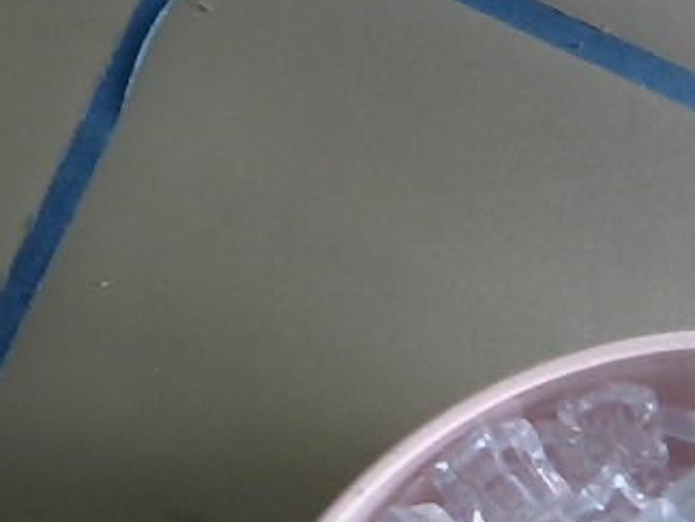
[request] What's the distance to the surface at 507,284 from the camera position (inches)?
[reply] It's roughly 11.3 inches from the lens.
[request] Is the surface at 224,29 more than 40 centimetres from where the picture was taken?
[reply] no
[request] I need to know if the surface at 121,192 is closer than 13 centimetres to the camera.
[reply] no
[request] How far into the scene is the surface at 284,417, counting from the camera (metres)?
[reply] The camera is 0.283 metres from the surface at 284,417.
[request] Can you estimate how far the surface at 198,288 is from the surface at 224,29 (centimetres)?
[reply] Looks like 7.5 centimetres.
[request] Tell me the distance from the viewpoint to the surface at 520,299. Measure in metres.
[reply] It's 0.286 metres away.
